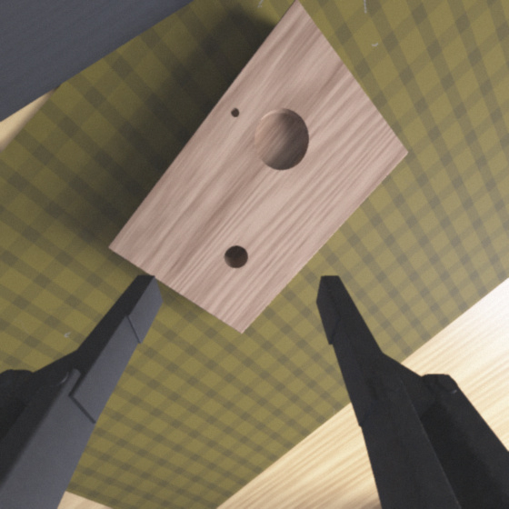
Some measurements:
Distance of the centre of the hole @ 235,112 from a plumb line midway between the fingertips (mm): 87
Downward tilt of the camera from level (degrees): 71
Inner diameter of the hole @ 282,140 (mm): 33
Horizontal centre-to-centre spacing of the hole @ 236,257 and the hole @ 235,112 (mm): 85
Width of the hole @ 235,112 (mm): 5
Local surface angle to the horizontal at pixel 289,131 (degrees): 0
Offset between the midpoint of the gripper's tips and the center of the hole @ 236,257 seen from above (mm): 3
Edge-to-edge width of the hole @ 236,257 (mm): 16
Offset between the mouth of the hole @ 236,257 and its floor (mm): 22
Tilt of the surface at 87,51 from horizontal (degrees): 90
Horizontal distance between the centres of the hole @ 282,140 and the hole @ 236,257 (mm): 77
